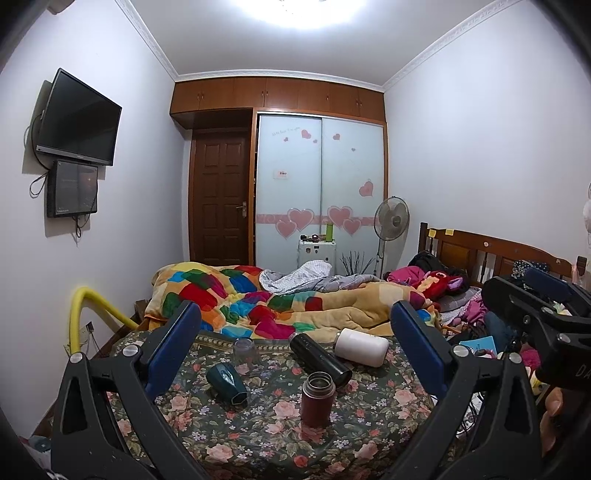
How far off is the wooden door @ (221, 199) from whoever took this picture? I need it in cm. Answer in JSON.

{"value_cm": 284.1}

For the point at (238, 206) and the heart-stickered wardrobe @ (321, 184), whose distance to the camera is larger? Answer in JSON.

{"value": "point at (238, 206)"}

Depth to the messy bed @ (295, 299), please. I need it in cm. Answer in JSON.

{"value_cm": 105.2}

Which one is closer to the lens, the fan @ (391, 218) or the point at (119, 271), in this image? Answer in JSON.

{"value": "point at (119, 271)"}

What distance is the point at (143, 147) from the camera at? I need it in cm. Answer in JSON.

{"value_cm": 159.8}

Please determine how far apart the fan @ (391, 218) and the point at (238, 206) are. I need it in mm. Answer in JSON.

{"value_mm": 1878}

